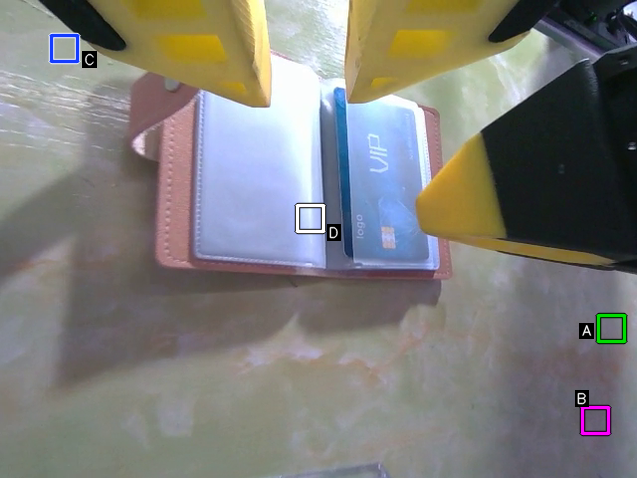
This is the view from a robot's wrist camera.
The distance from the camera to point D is 17.1 centimetres.
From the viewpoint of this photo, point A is 30.6 centimetres away.
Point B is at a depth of 27.1 centimetres.
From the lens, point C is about 14.7 centimetres away.
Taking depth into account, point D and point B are 26.3 centimetres apart.
